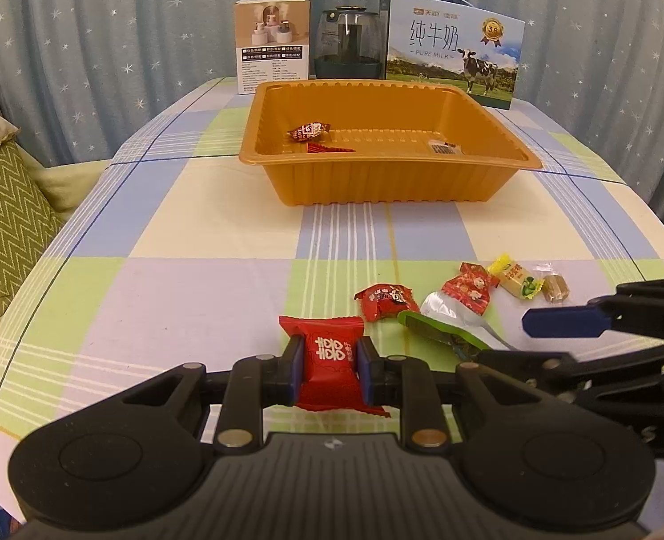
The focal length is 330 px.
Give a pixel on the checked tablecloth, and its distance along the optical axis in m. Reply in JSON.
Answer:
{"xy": [186, 283], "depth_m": 0.233}

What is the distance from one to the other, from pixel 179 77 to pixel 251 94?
14.31 inches

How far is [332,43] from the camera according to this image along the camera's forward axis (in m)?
0.491

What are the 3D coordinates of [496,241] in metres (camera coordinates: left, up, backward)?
(-0.151, 0.026, -0.277)

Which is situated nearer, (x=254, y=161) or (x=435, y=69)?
(x=254, y=161)

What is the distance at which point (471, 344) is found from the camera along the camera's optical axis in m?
0.169

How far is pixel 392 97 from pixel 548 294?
311 mm

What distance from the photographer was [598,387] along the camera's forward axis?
0.090 metres

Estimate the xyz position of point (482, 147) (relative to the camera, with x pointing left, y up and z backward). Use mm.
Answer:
(-175, 141, -339)

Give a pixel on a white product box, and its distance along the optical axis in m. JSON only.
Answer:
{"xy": [272, 43], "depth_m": 0.489}

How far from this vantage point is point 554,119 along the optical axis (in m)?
0.749

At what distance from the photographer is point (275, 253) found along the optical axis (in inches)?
10.18

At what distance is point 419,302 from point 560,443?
0.181 metres

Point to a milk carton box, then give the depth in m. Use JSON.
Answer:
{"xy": [450, 50], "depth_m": 0.493}

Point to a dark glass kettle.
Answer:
(348, 45)

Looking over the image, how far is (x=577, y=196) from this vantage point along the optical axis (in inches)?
13.63

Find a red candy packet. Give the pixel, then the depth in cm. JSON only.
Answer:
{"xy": [330, 366], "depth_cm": 14.0}

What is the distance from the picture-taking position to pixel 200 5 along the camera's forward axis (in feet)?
1.873

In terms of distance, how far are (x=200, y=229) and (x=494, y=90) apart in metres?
0.614

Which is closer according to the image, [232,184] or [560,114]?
[232,184]

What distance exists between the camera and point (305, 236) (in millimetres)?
273

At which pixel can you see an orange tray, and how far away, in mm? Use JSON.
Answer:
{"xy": [386, 183], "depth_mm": 282}

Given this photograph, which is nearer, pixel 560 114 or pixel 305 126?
pixel 305 126
